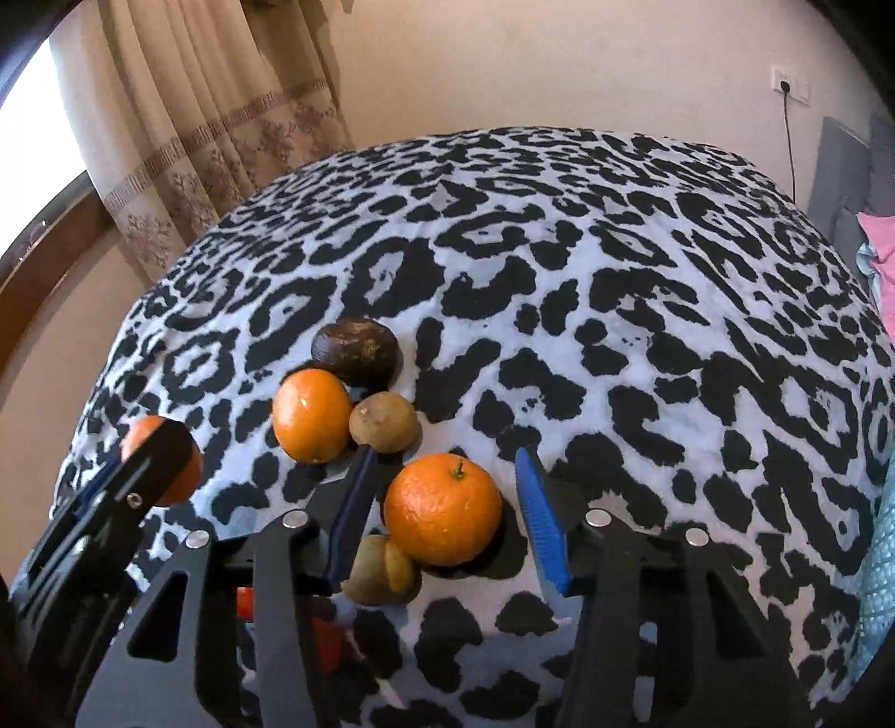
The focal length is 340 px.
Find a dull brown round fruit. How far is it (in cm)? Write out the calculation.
Position in the image: (385, 421)
Edges: (350, 435), (416, 413)
Span in pixels = √((416 - 350)² + (435 - 413)²) = 70 px
Actual span ≈ 2.9 cm
Depth = focal length · actual span / span in pixels = 340 · 2.9 / 70 = 14.1 cm
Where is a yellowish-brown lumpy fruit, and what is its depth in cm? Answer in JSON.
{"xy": [381, 572], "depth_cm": 9.7}
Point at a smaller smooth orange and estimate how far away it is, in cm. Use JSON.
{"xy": [312, 416], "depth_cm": 13.2}
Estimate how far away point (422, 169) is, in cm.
30.7
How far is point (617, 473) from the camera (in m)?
0.117
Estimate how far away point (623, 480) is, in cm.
11.5
